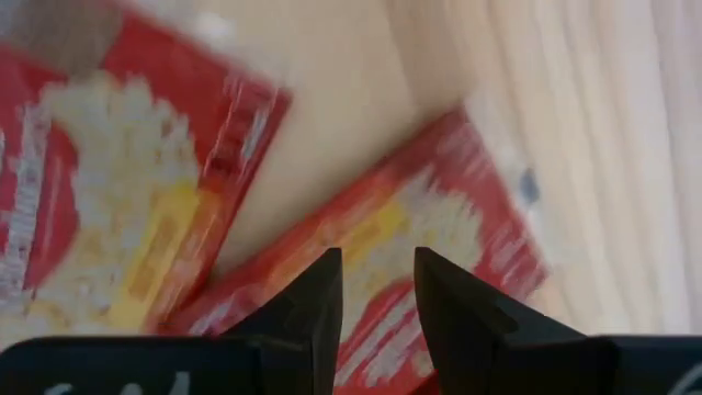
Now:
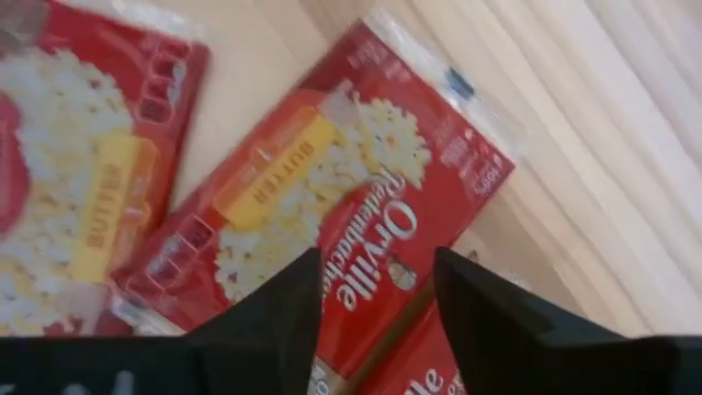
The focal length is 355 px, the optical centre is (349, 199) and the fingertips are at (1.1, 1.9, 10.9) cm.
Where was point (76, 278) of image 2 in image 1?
[113, 325]
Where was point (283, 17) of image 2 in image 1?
[380, 71]
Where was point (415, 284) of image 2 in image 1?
[430, 373]
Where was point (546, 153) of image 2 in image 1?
[579, 266]
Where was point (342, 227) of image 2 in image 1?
[388, 314]
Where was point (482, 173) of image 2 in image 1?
[521, 278]
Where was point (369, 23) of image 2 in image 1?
[468, 107]
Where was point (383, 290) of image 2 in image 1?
[402, 374]
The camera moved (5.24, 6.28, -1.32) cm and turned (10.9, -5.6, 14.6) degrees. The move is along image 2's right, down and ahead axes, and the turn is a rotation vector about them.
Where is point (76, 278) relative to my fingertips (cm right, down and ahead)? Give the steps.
In image 1: (113, 325)
Lens distortion: small
Without the rotation = (113, 325) rotated by (-10.9, 5.6, -14.6) degrees = (187, 453)
Parallax in y = 453 - 278 = 175 px
Pixels from centre = 453 - 199 = 254 px
Depth = (focal length × move down - pixels from centre × move ahead) / parallax = (355 × 6.28 - 254 × (-1.32)) / 175 = (2229.4 - (-335.28)) / 175 = 2564.68 / 175 = 14.7 cm
Right of the camera ≈ -11.5 cm
Down from the camera ≈ 3.3 cm
Offset = (right, down, depth) - fingertips = (-11.5, 3.3, 14.7) - (1.1, 1.9, 10.9) = (-12.6, 1.4, 3.8) cm
Between the fingers? no
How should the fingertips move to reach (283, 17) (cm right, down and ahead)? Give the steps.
In image 1: (380, 71)
Lens distortion: small
Without the rotation = (380, 71) rotated by (-10.9, 5.6, -14.6) degrees = (389, 134)
Parallax in y = 134 - 17 = 117 px
Pixels from centre = 134 - 199 = -65 px
Depth = (focal length × move down - pixels from centre × move ahead) / parallax = (355 × 6.28 - (-65) × (-1.32)) / 117 = (2229.4 - 85.8) / 117 = 2143.6 / 117 = 18.3 cm
Right of the camera = (x - centre x) × depth / focal length = (283 - 349) × 18.3 / 355 = -3.4 cm
Down from the camera = (y - centre y) × depth / focal length = (17 - 199) × 18.3 / 355 = -9.4 cm
Offset = (right, down, depth) - fingertips = (-3.4, -9.4, 18.3) - (1.1, 1.9, 10.9) = (-4.5, -11.3, 7.4) cm
Between the fingers? no
